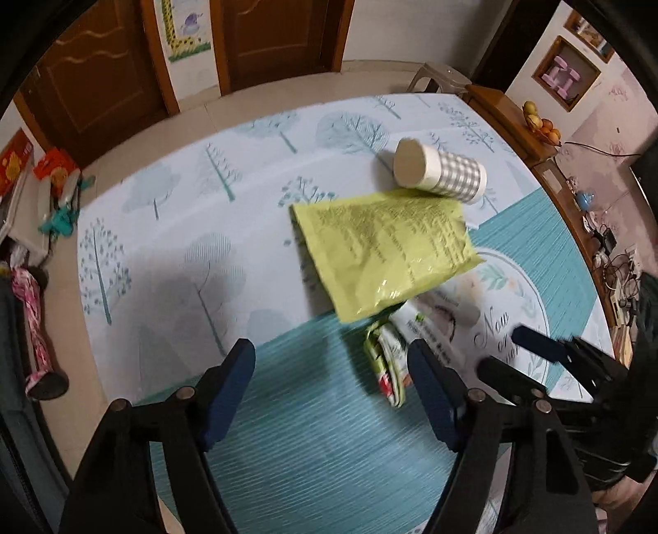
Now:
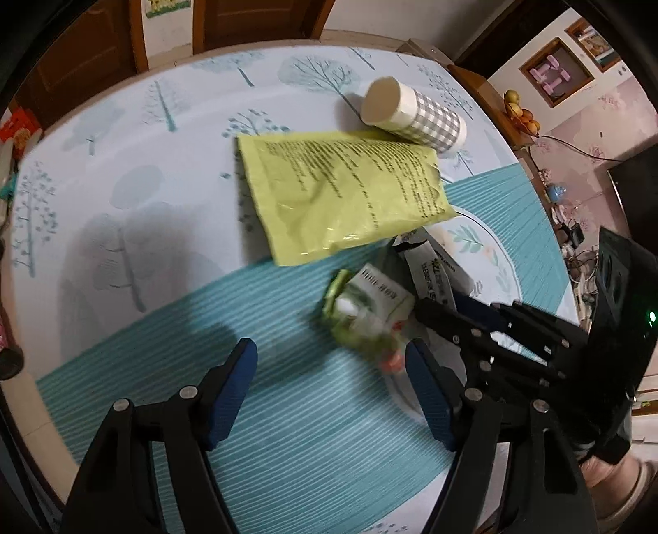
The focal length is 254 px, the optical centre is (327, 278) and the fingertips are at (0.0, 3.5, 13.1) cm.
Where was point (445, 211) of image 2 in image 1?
[471, 259]
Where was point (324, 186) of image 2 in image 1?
[370, 251]
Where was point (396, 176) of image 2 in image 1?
[428, 235]
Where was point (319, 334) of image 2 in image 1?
[368, 372]
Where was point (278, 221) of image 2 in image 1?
[337, 285]
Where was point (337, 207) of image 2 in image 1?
[382, 270]
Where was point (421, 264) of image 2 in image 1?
[452, 308]
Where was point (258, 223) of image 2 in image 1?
[320, 285]
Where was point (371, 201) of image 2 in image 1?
[409, 262]
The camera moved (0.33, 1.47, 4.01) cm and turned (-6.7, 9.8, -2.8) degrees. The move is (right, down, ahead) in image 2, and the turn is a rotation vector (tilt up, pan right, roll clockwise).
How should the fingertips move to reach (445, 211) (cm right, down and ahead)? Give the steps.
Match in image 1: (471, 259)
Lens distortion: too large to triangulate
Depth ≈ 17.5 cm
Right of the camera ≈ 9.0 cm
Down from the camera ≈ -5.1 cm
From the fingertips = (right, down, depth) - fingertips = (9.0, -5.1, 17.5) - (0.0, 3.5, 13.1) = (9.0, -8.6, 4.4) cm
Between the fingers? no
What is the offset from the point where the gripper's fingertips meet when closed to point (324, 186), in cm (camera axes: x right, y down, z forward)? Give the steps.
Match in image 1: (370, 251)
Lens distortion: too large to triangulate
Depth ≈ 14.6 cm
Right of the camera ≈ -0.2 cm
Down from the camera ≈ -5.5 cm
From the fingertips = (right, down, depth) - fingertips = (-0.2, -5.5, 14.6) - (0.0, 3.5, 13.1) = (-0.2, -9.0, 1.5) cm
Between the fingers? no
